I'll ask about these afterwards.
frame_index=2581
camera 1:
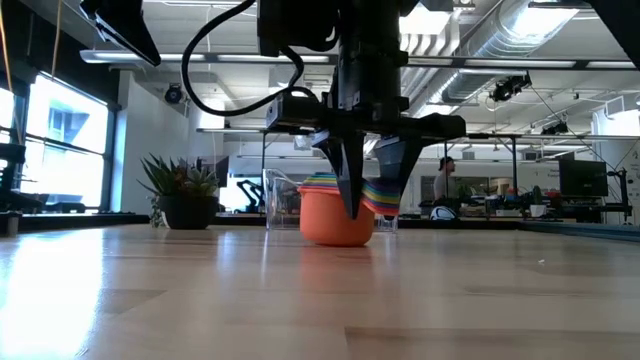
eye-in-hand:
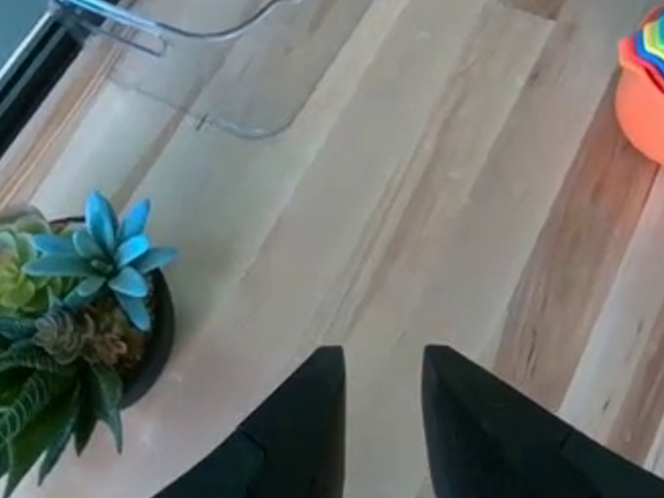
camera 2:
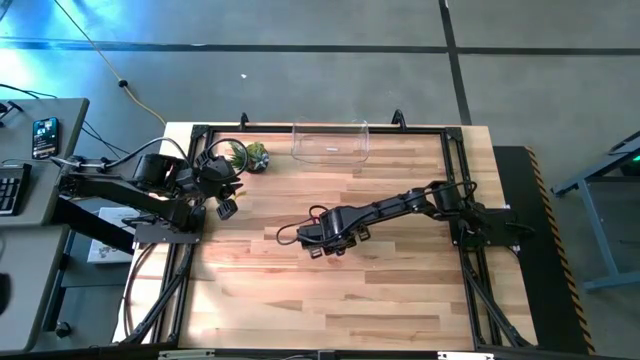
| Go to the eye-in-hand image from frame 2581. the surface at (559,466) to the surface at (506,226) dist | 30.5 cm |
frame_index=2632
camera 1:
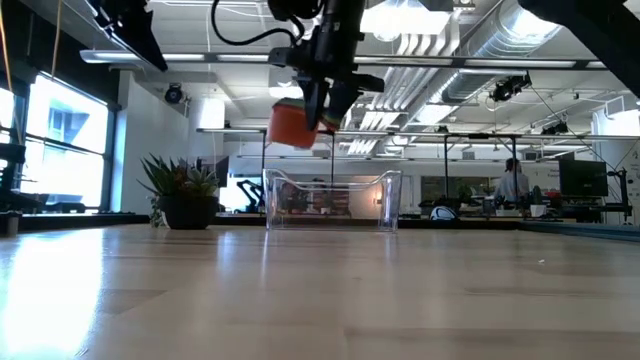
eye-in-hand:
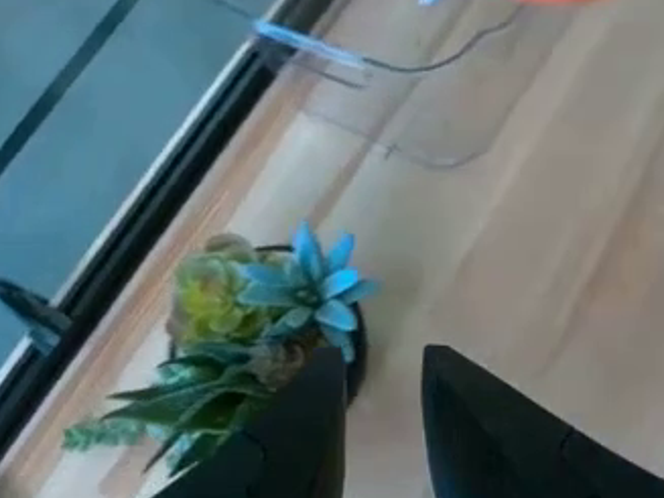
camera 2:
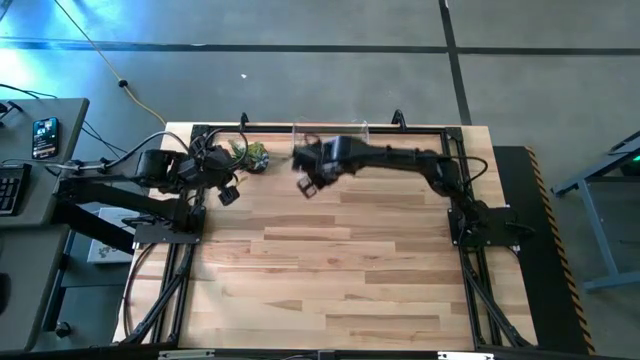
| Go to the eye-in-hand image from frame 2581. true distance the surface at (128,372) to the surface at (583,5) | 34.3 cm |
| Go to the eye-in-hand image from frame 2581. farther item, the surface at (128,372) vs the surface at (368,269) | The surface at (368,269) |
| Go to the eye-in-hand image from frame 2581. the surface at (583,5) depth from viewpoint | 41.1 cm |
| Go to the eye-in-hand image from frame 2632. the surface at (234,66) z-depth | 46.0 cm |
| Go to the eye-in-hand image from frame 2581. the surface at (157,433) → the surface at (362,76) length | 24.1 cm |
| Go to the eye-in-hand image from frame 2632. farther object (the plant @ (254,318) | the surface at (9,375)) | The surface at (9,375) |
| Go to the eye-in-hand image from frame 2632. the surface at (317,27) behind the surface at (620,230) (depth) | 12.1 cm |
